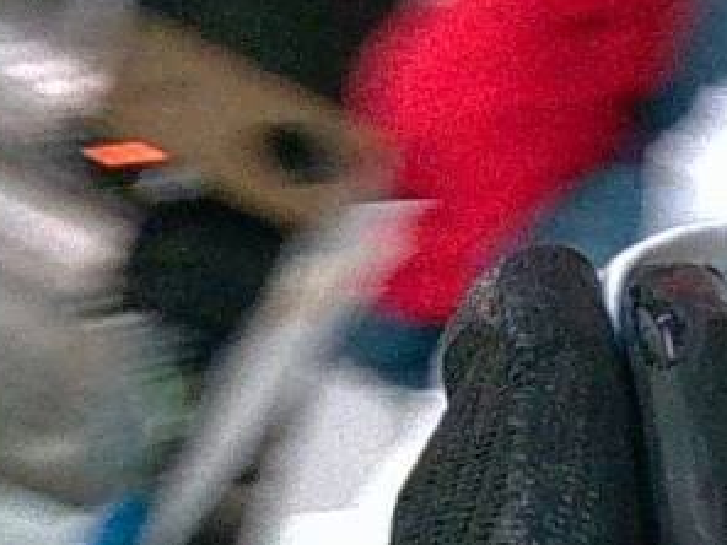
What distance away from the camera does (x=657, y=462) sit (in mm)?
64

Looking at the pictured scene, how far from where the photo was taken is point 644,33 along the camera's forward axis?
0.40 metres

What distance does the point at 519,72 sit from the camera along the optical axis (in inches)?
16.57

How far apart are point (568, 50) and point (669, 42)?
0.04 meters

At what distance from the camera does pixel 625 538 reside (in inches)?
2.33

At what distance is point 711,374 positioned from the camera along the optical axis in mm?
67

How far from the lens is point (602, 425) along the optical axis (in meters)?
0.07

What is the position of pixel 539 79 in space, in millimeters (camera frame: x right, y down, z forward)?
(75, -83, 415)

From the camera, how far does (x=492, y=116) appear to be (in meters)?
0.43

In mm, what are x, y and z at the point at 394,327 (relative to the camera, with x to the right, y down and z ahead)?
(17, 28, 517)

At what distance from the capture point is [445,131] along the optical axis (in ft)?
1.47

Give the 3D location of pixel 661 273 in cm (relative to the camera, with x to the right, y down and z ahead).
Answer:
(2.6, 0.0, 8.5)

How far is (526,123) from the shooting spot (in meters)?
0.41
